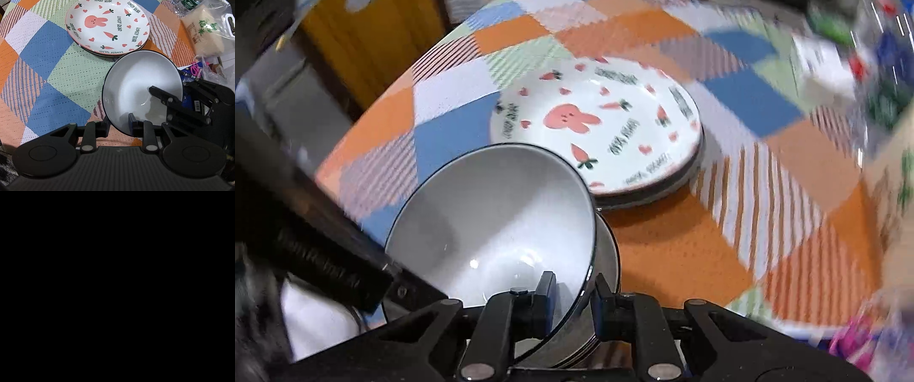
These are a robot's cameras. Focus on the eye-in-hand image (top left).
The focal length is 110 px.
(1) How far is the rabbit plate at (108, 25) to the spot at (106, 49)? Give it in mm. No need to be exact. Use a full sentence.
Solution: The real-world distance between the rabbit plate at (108, 25) and the spot at (106, 49) is approximately 72 mm.
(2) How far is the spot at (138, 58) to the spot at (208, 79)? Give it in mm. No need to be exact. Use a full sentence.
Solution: The real-world distance between the spot at (138, 58) and the spot at (208, 79) is approximately 303 mm.
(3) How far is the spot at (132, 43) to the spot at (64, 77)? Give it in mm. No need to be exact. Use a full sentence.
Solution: The real-world distance between the spot at (132, 43) and the spot at (64, 77) is approximately 168 mm.
